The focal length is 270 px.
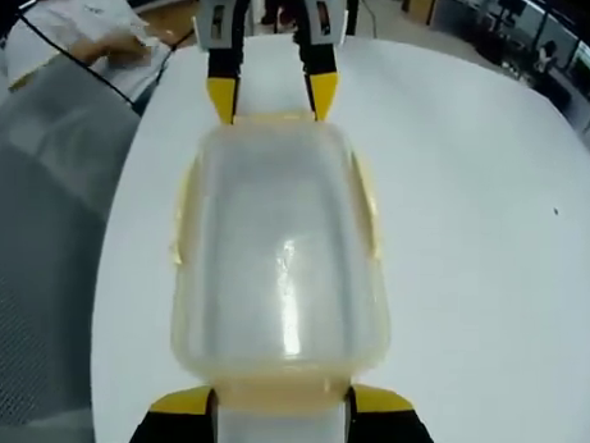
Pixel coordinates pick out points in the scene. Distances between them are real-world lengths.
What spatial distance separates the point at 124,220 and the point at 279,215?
157 mm

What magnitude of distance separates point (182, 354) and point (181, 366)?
0.014 meters

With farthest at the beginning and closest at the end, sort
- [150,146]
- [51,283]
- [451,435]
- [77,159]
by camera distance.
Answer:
[150,146] > [77,159] > [51,283] > [451,435]

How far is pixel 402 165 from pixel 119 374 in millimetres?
336

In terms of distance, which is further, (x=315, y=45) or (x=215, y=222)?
(x=215, y=222)

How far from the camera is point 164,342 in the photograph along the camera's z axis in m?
0.174

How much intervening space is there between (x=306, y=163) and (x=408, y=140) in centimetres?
15.4

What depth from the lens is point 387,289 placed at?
0.202 meters

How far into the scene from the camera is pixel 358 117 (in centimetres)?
31.9

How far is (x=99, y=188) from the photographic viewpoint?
256 mm

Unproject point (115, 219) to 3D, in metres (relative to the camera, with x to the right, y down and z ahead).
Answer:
(-0.180, -0.008, 0.231)

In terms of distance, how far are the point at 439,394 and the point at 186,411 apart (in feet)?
0.616

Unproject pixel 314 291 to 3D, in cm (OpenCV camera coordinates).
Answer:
(1.3, 4.6, 17.6)

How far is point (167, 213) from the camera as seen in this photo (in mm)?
235

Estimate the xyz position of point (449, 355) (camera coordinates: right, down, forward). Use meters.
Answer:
(0.128, 0.102, 0.173)

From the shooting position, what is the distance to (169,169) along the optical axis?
0.868ft

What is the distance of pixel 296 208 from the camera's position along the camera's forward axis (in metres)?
0.213

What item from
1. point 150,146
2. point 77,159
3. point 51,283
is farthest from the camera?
point 150,146

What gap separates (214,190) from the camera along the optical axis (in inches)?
8.73

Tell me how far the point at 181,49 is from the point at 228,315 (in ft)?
1.875

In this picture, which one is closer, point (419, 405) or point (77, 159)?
point (419, 405)

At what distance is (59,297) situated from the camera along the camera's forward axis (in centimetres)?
17.4

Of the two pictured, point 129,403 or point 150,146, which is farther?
point 150,146
